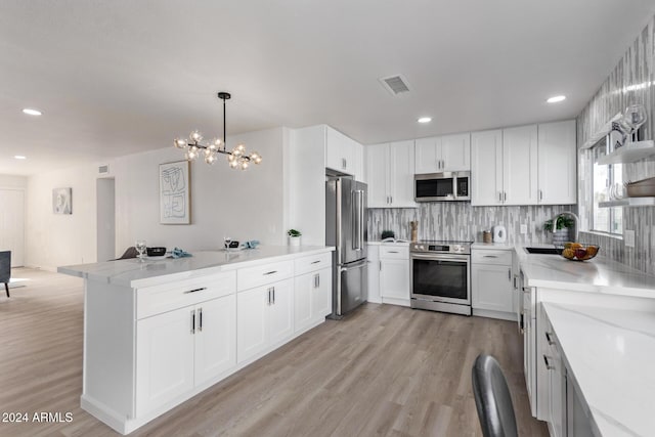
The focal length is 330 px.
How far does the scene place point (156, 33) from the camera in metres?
2.05

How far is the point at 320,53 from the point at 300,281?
2166mm

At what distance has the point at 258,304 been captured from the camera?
111 inches

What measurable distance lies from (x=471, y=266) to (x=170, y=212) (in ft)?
14.8

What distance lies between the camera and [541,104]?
10.9ft

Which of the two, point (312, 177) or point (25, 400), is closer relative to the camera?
point (25, 400)

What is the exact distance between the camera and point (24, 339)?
333 cm

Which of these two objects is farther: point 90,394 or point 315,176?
point 315,176

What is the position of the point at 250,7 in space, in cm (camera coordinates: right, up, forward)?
(-43, 116, 180)

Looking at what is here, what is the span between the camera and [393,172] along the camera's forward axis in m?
4.91

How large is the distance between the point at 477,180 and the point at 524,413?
9.66 feet

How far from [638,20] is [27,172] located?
35.4ft

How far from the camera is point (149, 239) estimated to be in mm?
5570

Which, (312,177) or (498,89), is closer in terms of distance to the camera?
(498,89)

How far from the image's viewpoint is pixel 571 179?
12.6ft

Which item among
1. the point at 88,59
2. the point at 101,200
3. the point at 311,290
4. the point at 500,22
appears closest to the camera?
the point at 500,22

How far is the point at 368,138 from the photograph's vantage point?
4703 mm

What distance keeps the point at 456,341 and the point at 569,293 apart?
1.74m

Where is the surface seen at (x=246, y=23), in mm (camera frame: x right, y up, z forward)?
(-483, 1160, 1941)

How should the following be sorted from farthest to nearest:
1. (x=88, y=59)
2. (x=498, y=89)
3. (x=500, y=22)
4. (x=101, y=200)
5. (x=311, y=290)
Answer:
(x=101, y=200)
(x=311, y=290)
(x=498, y=89)
(x=88, y=59)
(x=500, y=22)

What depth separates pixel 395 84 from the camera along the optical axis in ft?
9.29

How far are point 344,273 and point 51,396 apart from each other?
112 inches

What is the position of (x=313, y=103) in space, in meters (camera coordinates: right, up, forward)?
(-0.14, 1.16, 3.31)
